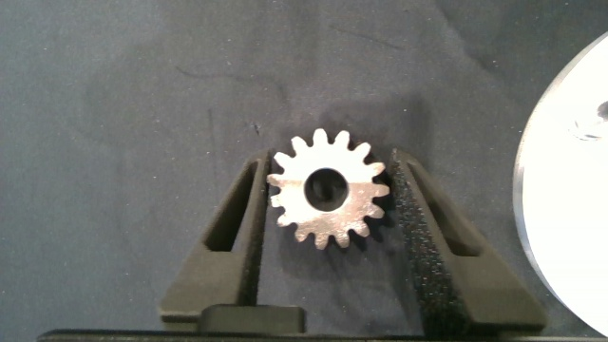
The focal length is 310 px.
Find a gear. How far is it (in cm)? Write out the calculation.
Pixel: (326, 162)
Edges: (316, 130), (340, 246)
Size in pixels = sqrt((340 - 316)^2 + (246 - 130)^2) = 118 px
True size ≈ 4.4 cm
Distance from the camera = focal length * true size / size in pixels = 310 * 4.4 / 118 = 11.6 cm
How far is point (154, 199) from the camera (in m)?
0.138
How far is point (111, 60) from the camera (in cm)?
13.3
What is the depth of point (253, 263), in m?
0.078
